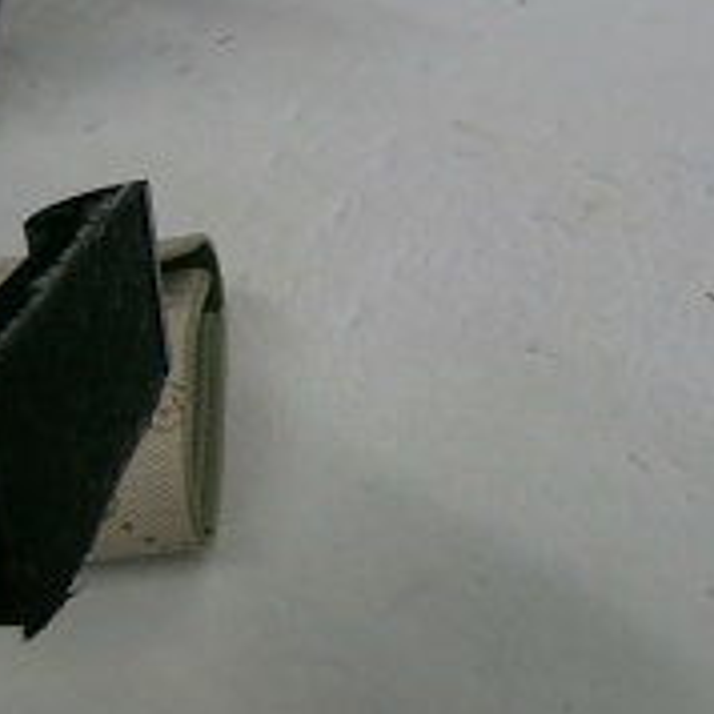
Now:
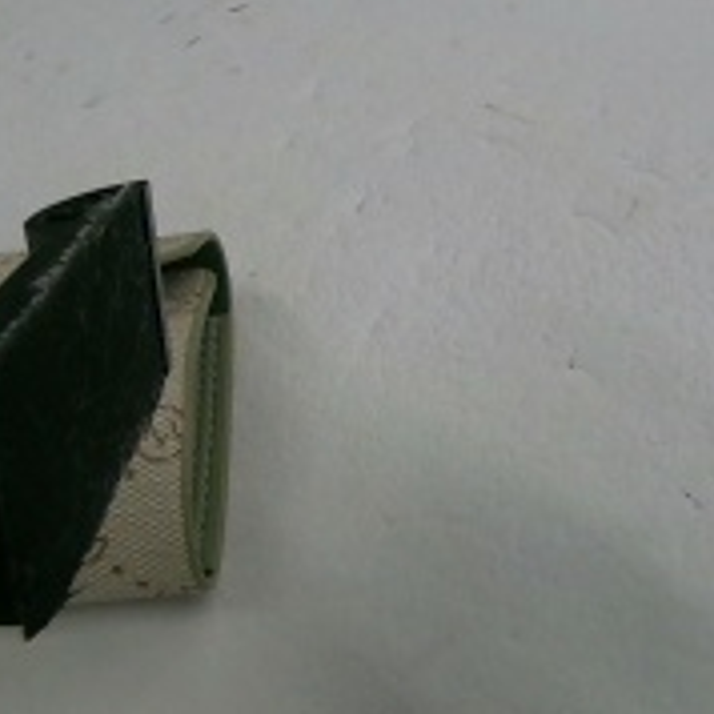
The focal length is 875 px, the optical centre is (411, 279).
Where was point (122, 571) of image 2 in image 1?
[131, 527]
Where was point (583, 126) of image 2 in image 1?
[542, 140]
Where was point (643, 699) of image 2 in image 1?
[593, 631]
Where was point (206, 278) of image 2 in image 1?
[201, 276]
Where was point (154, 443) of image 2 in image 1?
[158, 414]
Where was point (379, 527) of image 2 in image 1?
[359, 493]
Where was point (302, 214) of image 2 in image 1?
[287, 223]
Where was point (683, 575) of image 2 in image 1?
[629, 526]
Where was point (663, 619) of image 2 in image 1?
[611, 564]
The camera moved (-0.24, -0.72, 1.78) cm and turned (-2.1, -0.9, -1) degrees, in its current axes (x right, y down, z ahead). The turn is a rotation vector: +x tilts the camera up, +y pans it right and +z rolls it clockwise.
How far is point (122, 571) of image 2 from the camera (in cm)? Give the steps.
Same point in image 1: (131, 527)
Lens distortion: small
With the camera's turn undone = (131, 527) rotated by (2.1, 0.9, 1) degrees = (145, 487)
Disparity in y = 487 - 571 = -84 px
Pixels from centre = 487 - 279 = 208 px
Depth = (focal length * move down - pixels from centre * move ahead) / disparity = (875 * (-0.72) - 208 * 1.78) / (-84) = (-630 - 370.24) / (-84) = -1000.24 / (-84) = 11.9 cm
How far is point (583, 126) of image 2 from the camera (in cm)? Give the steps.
Same point in image 1: (542, 140)
Lens distortion: small
With the camera's turn undone = (542, 140) rotated by (2.1, 0.9, 1) degrees = (560, 109)
Disparity in x = 560 - 583 = -23 px
Pixels from centre = 560 - 411 = 149 px
Depth = (focal length * move right - pixels from centre * move ahead) / disparity = (875 * (-0.24) - 149 * 1.78) / (-23) = (-210 - 265.22) / (-23) = -475.22 / (-23) = 20.7 cm
